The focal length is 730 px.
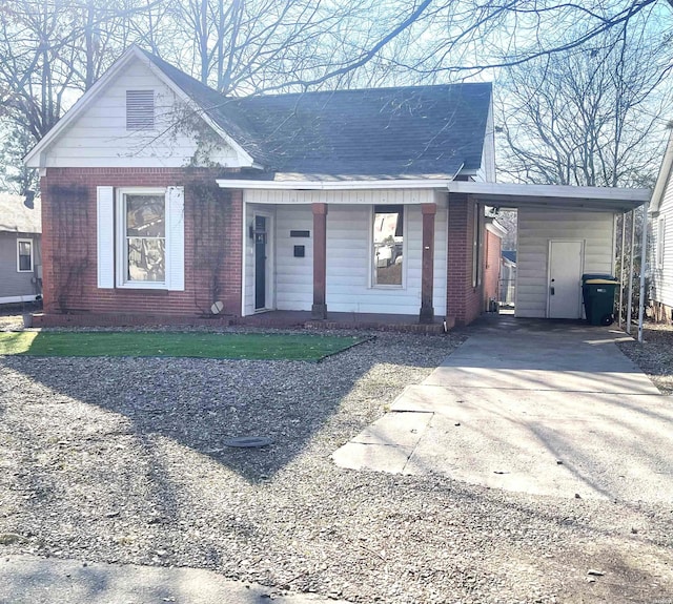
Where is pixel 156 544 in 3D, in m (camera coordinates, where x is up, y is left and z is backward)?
(-1.45, 1.08, -4.39)

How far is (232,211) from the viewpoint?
51.8 ft

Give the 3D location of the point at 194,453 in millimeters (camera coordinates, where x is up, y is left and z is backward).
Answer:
(-1306, 1229, -6328)

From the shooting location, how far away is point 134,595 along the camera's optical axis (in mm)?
3764

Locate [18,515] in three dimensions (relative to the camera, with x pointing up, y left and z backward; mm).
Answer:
(-1417, 2111, -4871)

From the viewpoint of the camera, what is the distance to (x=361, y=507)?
5.00 m

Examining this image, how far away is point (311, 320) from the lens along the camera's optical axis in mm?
15117

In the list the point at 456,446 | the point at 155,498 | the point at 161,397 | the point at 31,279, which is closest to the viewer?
the point at 155,498

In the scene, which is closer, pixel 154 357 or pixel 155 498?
pixel 155 498

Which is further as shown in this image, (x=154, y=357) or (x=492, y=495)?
(x=154, y=357)

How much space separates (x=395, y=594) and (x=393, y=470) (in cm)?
214

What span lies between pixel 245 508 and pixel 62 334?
36.2 feet

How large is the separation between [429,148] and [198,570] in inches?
536

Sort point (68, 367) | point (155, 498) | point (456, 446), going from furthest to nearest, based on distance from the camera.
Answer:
point (68, 367)
point (456, 446)
point (155, 498)

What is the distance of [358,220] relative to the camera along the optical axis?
1689 cm

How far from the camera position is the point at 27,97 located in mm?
23516

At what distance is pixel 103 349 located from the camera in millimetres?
12461

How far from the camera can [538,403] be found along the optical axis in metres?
8.32

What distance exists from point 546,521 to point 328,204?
11784 mm

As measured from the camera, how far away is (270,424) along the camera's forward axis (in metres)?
7.33

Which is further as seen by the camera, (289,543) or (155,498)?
(155,498)

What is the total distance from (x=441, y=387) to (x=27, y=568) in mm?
6090

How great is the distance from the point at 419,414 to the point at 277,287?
10.3m
